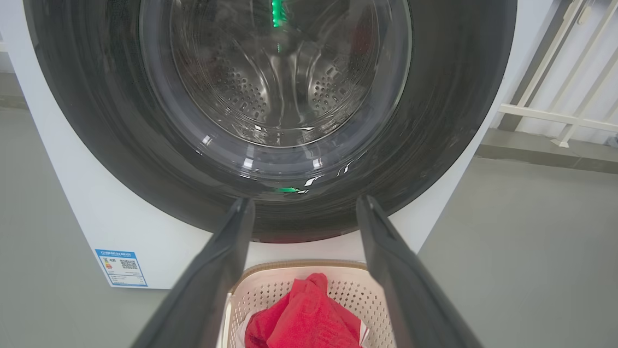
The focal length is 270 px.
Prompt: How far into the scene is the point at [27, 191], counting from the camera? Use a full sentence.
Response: The distance between the lens and the point at [27, 191] is 0.757 m.

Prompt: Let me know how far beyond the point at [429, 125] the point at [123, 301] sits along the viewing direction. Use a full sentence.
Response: The distance from the camera to the point at [123, 301] minus the distance to the point at [429, 125] comes out to 0.223 m.

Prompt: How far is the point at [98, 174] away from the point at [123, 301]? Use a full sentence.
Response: The point at [123, 301] lies at a distance from the point at [98, 174] of about 0.323 m.

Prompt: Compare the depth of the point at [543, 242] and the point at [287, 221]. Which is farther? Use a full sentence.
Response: Depth comparison of the point at [543, 242] and the point at [287, 221]: the farther is the point at [543, 242].

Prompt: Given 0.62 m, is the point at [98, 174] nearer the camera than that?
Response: Yep

